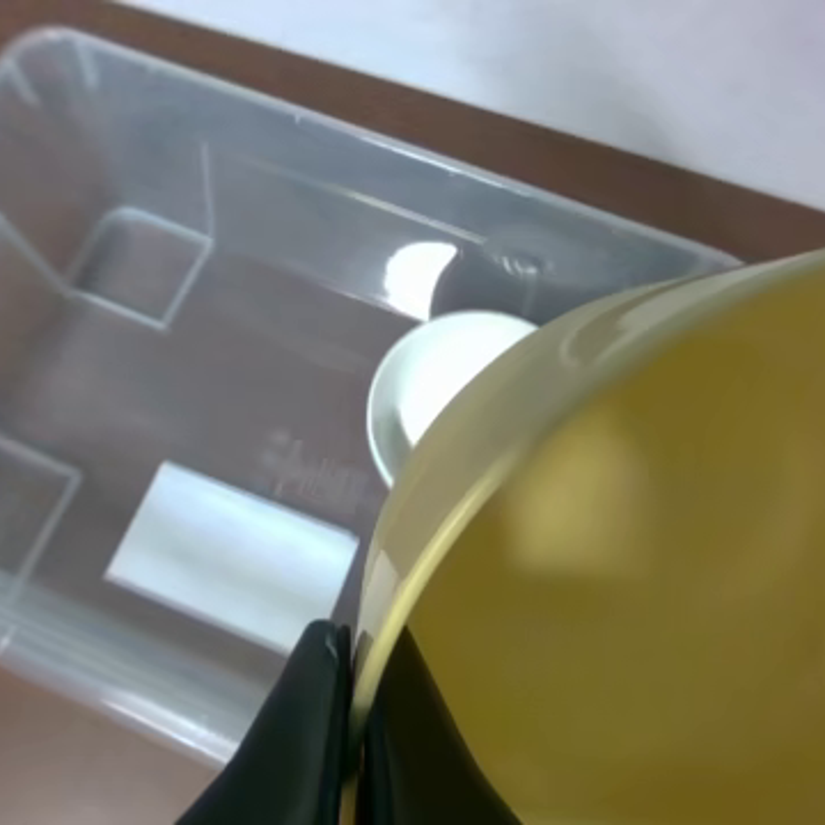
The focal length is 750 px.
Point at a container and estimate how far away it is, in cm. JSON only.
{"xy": [138, 273], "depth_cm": 47.7}
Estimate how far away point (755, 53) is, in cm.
42.5
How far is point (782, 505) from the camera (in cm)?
13.4
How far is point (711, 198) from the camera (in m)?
0.502
